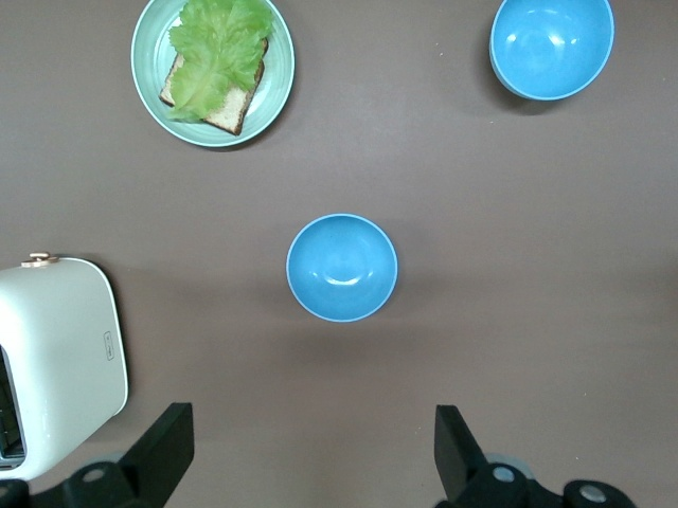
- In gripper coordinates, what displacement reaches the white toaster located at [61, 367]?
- 11.9 inches to the left, 3.3 inches down and 11.1 inches forward.
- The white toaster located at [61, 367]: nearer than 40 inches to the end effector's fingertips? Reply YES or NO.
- YES.
